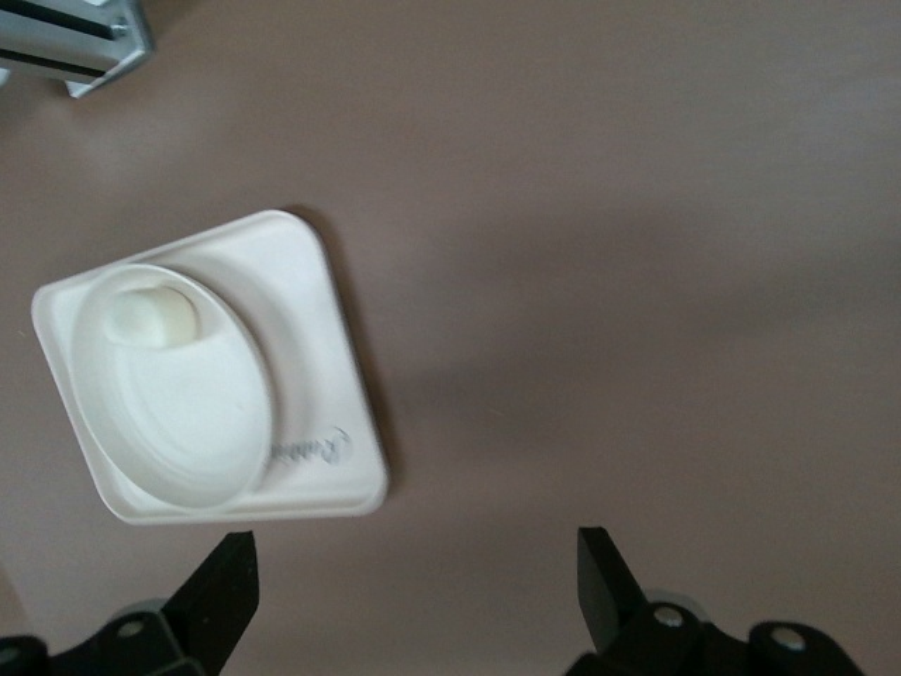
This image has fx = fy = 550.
Compute the displacement from the fingertips to the tray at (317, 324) in the end-effector frame. Use cm. Round it. Reply in plain English. -> 8cm left, 5cm up and 22cm forward to reach the tray.
